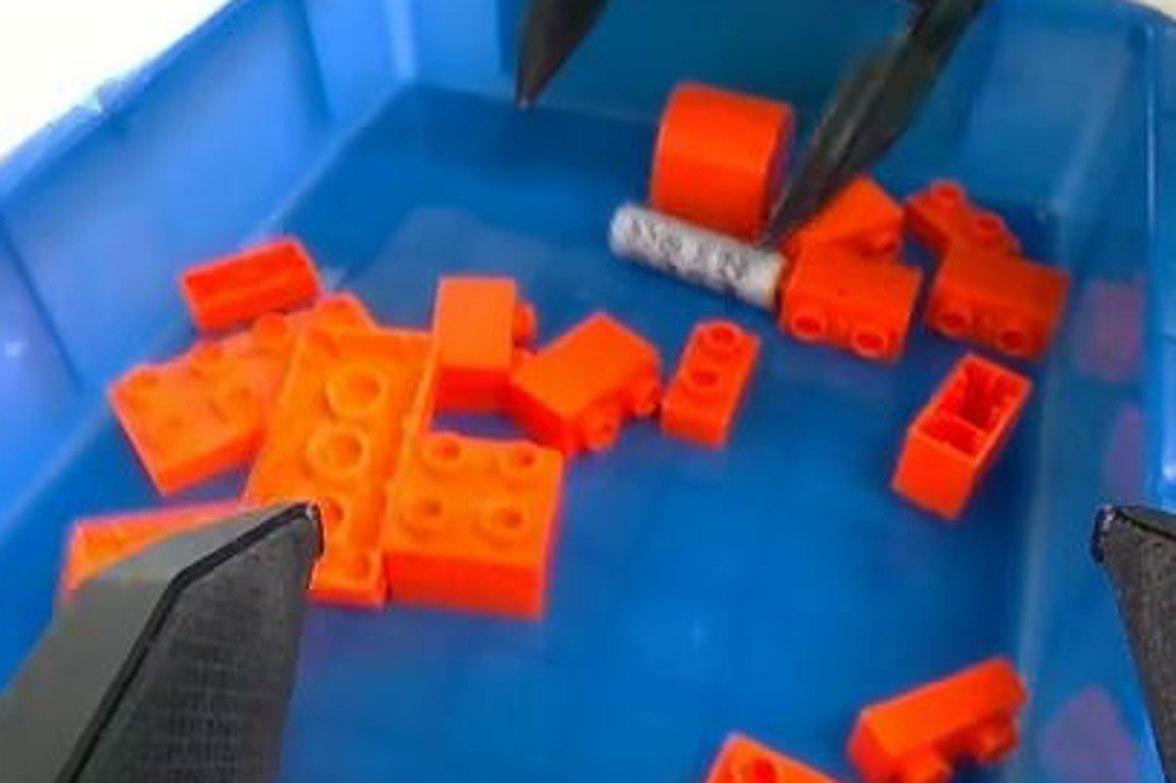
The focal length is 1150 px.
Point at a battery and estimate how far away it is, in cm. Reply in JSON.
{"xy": [694, 252], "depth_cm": 28.0}
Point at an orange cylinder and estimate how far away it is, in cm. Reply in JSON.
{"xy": [726, 154], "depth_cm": 28.7}
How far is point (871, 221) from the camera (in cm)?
28.7
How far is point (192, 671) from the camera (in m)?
0.07
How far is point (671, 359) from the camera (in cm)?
27.0
